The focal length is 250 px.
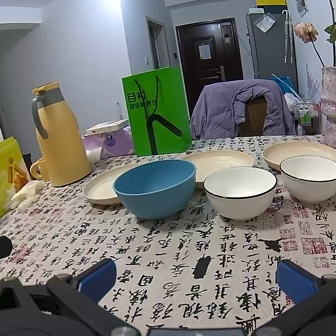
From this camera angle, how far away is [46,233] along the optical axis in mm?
459

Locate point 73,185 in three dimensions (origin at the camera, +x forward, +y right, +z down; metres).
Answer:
(0.700, -0.282, 0.045)

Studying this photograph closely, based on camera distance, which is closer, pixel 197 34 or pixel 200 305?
pixel 200 305

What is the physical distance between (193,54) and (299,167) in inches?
190.66

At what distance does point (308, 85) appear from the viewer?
7.090 feet

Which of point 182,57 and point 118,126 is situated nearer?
point 118,126

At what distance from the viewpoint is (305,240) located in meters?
0.293

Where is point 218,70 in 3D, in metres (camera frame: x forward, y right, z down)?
(4.636, 0.947, -1.996)

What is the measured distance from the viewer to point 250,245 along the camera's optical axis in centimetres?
31.4

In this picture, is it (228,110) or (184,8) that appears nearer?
(228,110)

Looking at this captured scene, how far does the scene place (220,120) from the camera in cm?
134.3

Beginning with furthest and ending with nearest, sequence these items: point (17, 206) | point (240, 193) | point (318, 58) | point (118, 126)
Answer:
point (318, 58) → point (118, 126) → point (17, 206) → point (240, 193)

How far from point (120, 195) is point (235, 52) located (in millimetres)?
4836

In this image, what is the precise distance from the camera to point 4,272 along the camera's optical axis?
14.09 inches

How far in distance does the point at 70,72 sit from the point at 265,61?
2579 millimetres

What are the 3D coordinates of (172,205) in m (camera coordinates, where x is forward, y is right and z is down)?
(0.387, 0.007, 0.059)

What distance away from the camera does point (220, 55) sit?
14.806 feet

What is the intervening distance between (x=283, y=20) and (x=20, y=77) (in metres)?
3.932

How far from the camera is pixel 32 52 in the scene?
123.64 inches

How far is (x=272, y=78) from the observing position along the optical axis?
8.327 feet

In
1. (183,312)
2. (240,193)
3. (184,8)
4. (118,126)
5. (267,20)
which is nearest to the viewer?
(183,312)

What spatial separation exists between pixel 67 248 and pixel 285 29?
3.276m

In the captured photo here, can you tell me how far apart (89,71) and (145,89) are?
2680mm
